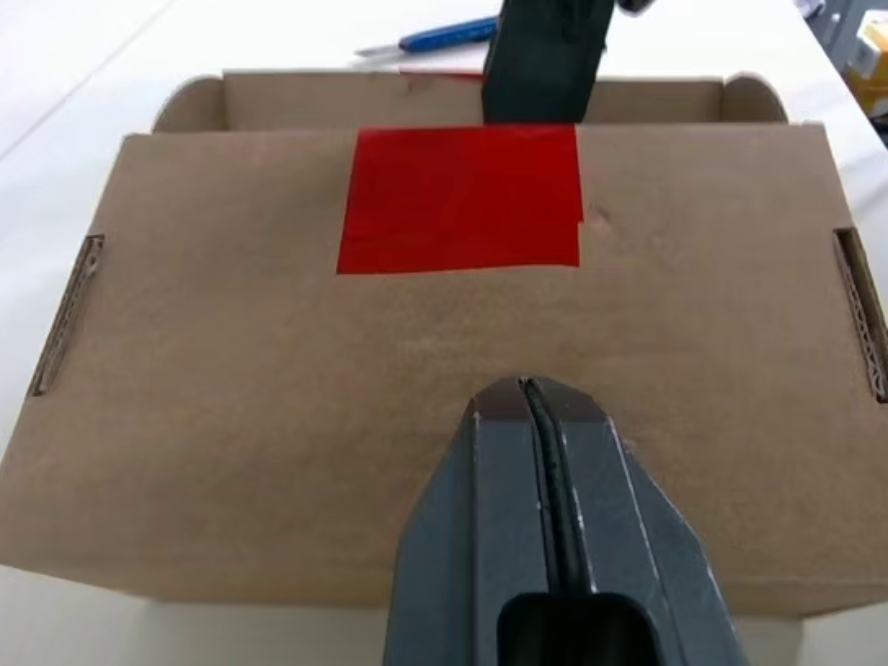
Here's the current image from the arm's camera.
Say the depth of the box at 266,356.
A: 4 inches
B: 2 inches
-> A: 4 inches
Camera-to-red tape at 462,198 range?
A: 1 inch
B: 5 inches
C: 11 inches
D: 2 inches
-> B: 5 inches
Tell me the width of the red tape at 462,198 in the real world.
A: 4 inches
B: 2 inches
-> B: 2 inches
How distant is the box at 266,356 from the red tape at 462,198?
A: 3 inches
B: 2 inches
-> B: 2 inches
